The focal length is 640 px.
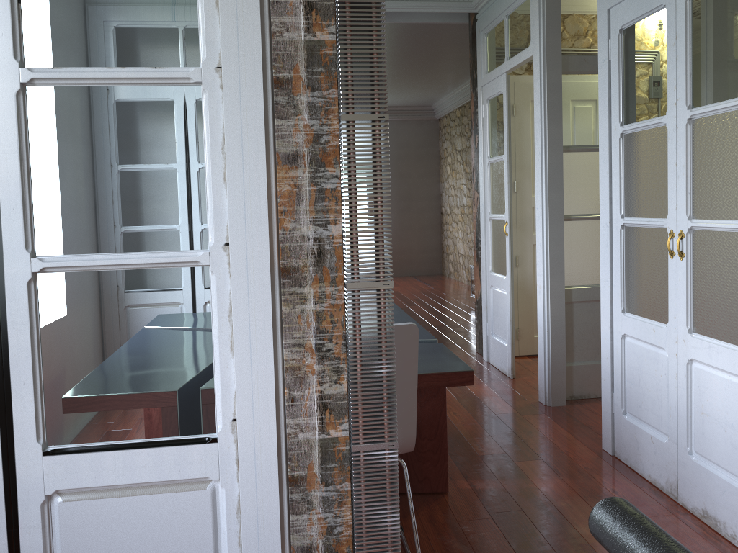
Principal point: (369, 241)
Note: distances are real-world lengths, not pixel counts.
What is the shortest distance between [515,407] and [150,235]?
9.93ft

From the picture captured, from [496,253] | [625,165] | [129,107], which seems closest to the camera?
[129,107]

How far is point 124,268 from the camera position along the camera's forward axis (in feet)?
4.95

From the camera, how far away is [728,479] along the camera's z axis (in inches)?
92.5

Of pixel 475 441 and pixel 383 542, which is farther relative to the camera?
pixel 475 441

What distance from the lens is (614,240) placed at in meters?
3.08

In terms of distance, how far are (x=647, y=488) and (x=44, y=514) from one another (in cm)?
242

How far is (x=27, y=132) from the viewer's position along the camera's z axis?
1.46 metres

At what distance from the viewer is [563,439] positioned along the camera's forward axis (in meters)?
3.40

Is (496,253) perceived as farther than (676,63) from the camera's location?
Yes

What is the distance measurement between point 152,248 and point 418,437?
5.59 feet

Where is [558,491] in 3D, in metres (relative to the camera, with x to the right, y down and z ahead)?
(0.83, 1.10, 2.80)

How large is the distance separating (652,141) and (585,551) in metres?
1.68

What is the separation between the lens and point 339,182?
153 centimetres

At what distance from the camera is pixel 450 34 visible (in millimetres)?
6503

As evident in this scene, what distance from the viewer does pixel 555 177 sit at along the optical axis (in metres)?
3.88

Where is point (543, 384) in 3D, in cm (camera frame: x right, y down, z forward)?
(109, 90, 398)

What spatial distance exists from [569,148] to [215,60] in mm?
2971

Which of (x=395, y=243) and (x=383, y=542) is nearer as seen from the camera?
(x=383, y=542)

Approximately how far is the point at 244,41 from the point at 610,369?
2482mm

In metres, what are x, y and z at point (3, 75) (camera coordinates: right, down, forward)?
(-0.82, -0.37, 1.44)

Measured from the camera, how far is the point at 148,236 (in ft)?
4.96

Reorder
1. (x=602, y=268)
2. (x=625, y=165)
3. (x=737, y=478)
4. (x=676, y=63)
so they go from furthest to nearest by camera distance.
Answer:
(x=602, y=268), (x=625, y=165), (x=676, y=63), (x=737, y=478)
